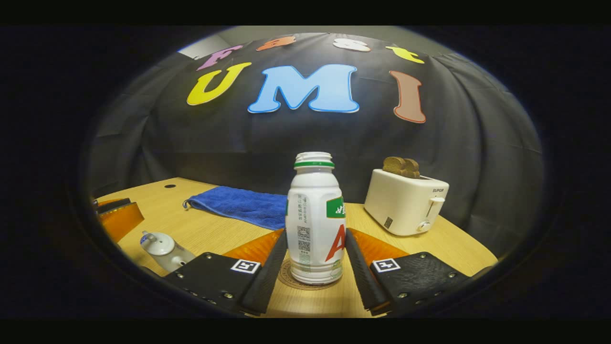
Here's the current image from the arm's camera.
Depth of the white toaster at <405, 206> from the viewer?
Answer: About 10.0 inches.
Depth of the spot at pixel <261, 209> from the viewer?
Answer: About 14.3 inches.
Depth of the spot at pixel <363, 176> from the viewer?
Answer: About 19.5 inches.
